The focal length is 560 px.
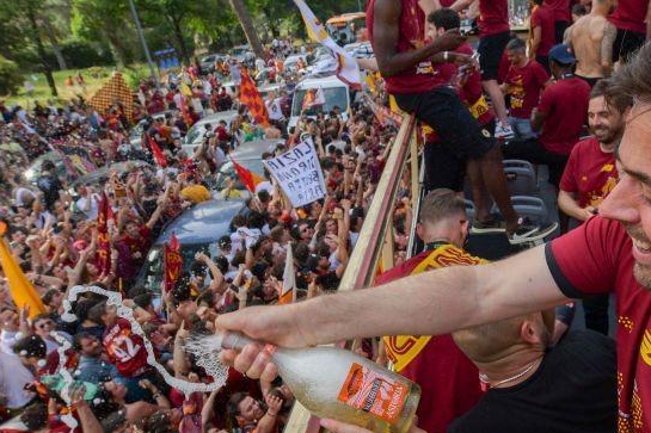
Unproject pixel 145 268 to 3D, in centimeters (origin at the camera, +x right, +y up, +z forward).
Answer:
(-271, -85, 938)

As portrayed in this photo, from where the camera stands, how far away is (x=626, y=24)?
19.7 feet

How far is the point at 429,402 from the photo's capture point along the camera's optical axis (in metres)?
2.58

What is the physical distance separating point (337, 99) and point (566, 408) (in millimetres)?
13479

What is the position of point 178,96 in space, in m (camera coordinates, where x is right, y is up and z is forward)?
(-5.66, 4.82, 24.45)

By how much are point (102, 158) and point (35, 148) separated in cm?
270

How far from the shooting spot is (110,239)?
925 centimetres

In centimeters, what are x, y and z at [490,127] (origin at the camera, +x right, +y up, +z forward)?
(194, 105, 633)

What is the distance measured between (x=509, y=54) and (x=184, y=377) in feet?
17.5

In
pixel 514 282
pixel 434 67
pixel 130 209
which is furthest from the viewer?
pixel 130 209

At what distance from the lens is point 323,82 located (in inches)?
607

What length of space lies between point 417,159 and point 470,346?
337cm

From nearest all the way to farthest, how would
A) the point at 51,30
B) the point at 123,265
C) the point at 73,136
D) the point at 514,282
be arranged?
the point at 514,282
the point at 123,265
the point at 73,136
the point at 51,30

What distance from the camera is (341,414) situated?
4.67 ft

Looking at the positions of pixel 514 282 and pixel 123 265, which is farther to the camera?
pixel 123 265

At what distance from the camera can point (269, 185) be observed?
32.7 feet

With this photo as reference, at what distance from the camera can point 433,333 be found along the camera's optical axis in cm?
170

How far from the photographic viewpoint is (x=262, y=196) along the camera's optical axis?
9.30 metres

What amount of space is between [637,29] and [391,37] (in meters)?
3.80

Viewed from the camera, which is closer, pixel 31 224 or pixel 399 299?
pixel 399 299

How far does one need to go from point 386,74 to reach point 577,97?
81.4 inches

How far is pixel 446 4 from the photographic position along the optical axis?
921 centimetres

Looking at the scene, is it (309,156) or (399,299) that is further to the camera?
(309,156)
